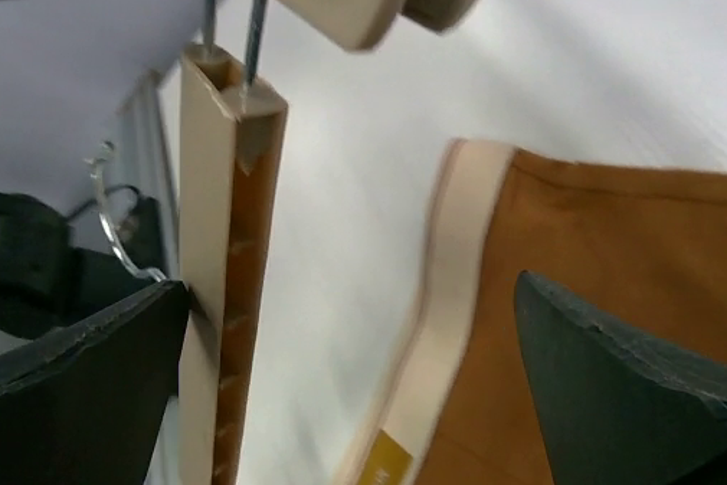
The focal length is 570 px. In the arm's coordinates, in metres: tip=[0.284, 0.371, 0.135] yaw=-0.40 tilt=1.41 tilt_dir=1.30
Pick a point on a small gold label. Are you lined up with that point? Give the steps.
Small gold label: at (387, 464)
Spot straight below the gripper: (350, 289)
Offset right in the picture: about -0.080 m, ignoring height (the point only appears right of the landing spot because of the viewpoint)
Offset up in the picture: about -0.032 m
Picture right, in the arm's axes = (cos(yaw), sin(yaw)) = (cos(-0.40), sin(-0.40)) = (0.921, -0.389)
Picture up, in the arm's axes = (-sin(yaw), cos(yaw)) = (0.389, 0.921)
Move = offset right * picture right + offset up * picture up = -0.080 * (0.921, -0.389) + (-0.032) * (0.389, 0.921) = (-0.086, 0.002) m
Goal = tip + move = (0.284, 0.371) + (-0.086, 0.002) = (0.198, 0.373) m
Distance to move = sqrt((-0.086)^2 + 0.002^2) = 0.086 m
Lined up (within 0.02 m)? 0.086 >= 0.02, so no
